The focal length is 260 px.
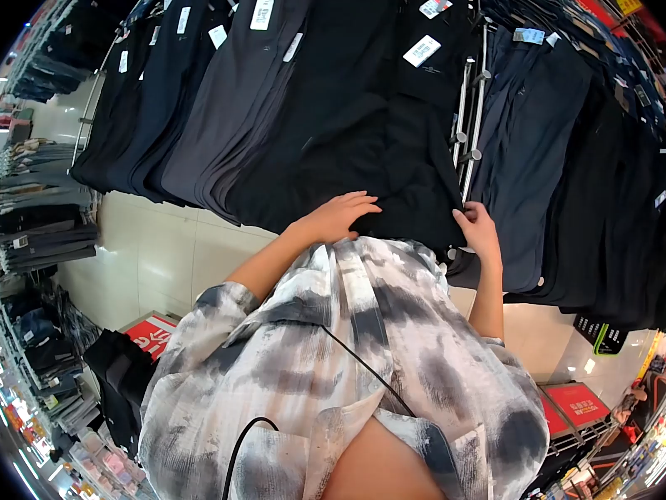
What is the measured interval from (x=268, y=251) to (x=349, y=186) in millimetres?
227

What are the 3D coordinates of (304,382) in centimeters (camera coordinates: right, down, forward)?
(-2.3, 10.3, 18.0)

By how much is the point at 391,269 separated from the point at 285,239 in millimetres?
177

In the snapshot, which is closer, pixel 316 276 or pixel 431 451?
pixel 431 451

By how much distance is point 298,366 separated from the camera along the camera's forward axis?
0.636 ft

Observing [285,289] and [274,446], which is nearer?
[274,446]

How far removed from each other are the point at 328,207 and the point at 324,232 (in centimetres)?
5.3

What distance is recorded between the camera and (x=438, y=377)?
191 mm

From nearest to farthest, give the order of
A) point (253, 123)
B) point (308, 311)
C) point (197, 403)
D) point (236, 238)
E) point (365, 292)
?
point (197, 403) → point (308, 311) → point (365, 292) → point (253, 123) → point (236, 238)

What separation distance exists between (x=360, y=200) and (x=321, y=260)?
0.596 feet

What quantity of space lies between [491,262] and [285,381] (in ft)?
1.317

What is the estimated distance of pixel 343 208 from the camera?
0.468 meters

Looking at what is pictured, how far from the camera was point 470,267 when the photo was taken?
531mm

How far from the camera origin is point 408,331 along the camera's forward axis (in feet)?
0.787

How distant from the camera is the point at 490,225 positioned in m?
0.428

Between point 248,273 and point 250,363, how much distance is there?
21.1 cm

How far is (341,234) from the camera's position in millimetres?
457

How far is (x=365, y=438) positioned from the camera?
143 mm

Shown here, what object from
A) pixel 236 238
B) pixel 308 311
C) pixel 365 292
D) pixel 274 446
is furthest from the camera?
pixel 236 238

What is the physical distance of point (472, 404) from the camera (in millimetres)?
169

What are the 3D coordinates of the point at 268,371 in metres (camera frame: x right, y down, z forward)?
(-0.054, 0.099, 0.187)

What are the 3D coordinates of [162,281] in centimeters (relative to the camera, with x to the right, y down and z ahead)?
(-129.4, 22.6, 161.3)

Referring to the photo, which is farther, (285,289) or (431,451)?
(285,289)
